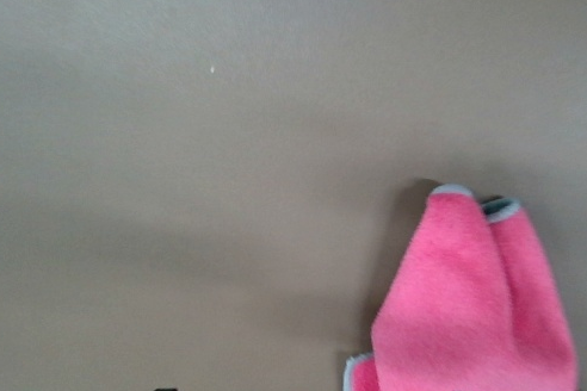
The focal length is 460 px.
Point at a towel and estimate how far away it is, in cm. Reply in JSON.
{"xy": [470, 321], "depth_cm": 26.4}
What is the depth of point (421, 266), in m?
0.264
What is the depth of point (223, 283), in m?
0.294
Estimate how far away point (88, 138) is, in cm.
26.7
